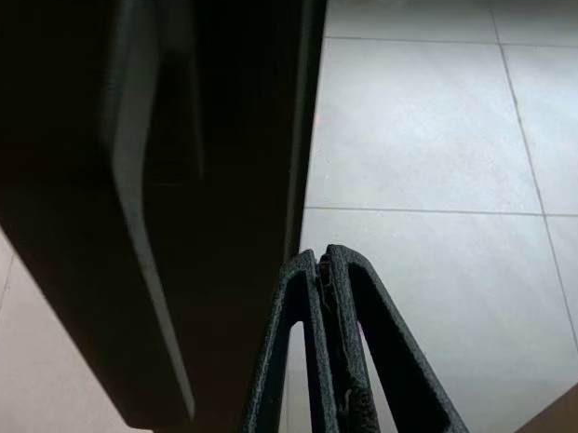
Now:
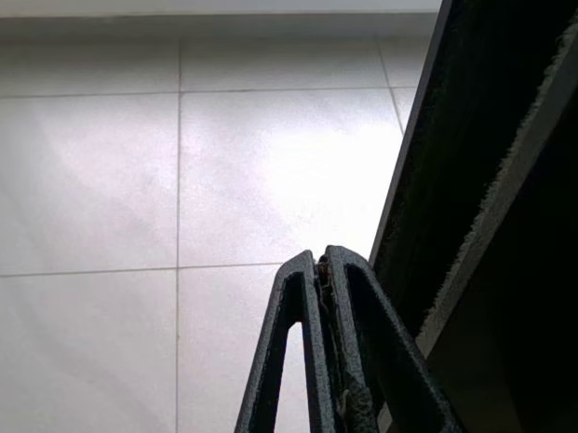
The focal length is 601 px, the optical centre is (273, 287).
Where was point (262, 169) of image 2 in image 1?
[378, 117]
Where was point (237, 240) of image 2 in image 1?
[355, 183]
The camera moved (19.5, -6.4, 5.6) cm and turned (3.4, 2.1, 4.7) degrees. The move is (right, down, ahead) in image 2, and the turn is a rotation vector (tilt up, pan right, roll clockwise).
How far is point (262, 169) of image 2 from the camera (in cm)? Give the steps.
Same point in image 1: (378, 117)
Lens distortion: small
Corrected for the turn = (378, 117) rotated by (-3.4, -2.1, -4.7) degrees = (342, 149)
Disparity in x = 342 - 262 = 80 px
Pixels from centre = 342 - 273 = 69 px
Depth = (focal length * move right - pixels from centre * move ahead) / disparity = (601 * 19.5 - 69 * 5.6) / 80 = (11719.5 - 386.4) / 80 = 11333.1 / 80 = 141.7 cm
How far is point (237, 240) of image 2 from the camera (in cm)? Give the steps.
Same point in image 1: (355, 183)
Lens distortion: small
Corrected for the turn = (355, 183) rotated by (-3.4, -2.1, -4.7) degrees = (325, 214)
Disparity in x = 325 - 237 = 88 px
Pixels from centre = 325 - 273 = 52 px
Depth = (focal length * move right - pixels from centre * move ahead) / disparity = (601 * 19.5 - 52 * 5.6) / 88 = (11719.5 - 291.2) / 88 = 11428.3 / 88 = 129.9 cm
